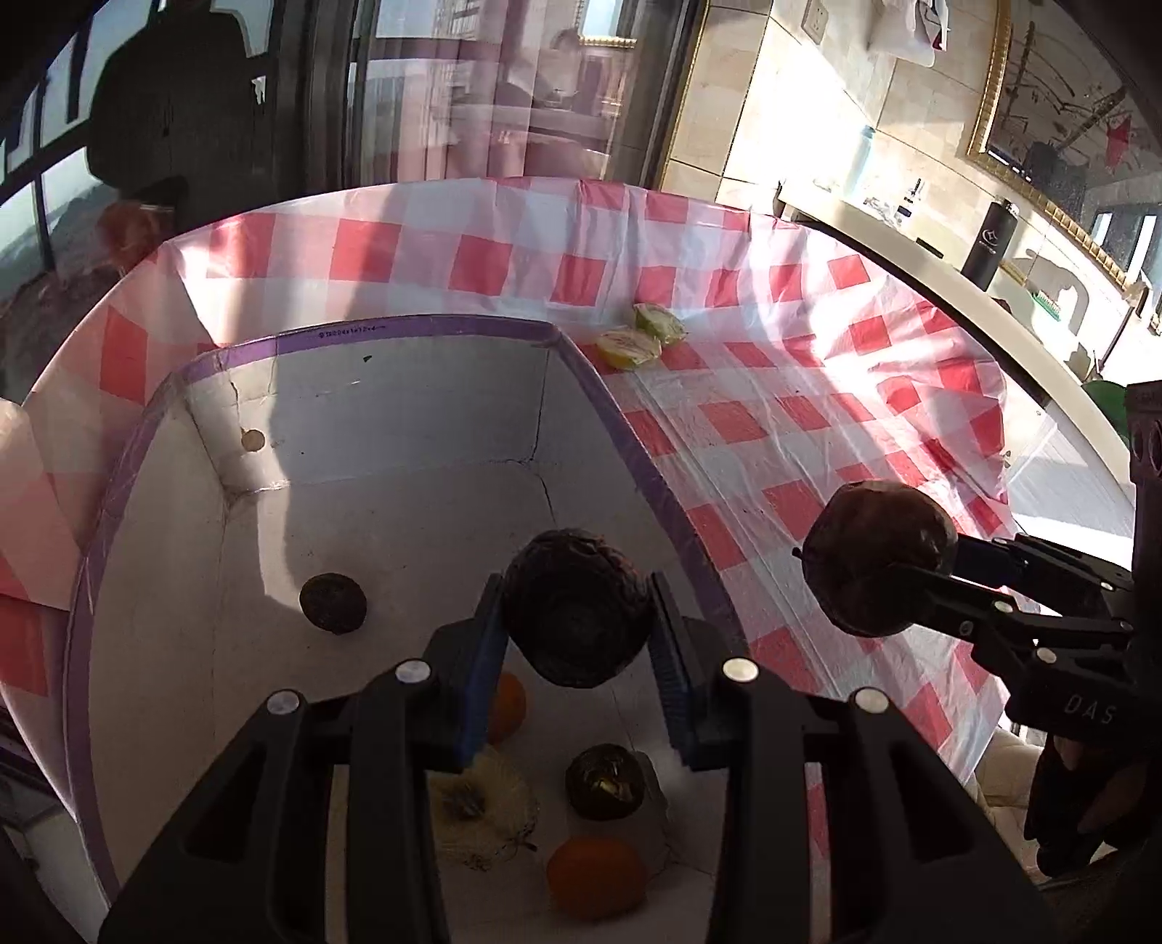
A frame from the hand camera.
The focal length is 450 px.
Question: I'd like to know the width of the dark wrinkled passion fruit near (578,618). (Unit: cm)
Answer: 4

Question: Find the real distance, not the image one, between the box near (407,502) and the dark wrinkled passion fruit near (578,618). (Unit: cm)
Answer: 22

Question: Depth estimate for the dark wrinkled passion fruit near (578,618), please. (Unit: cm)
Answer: 10

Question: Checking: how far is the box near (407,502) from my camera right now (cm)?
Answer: 29

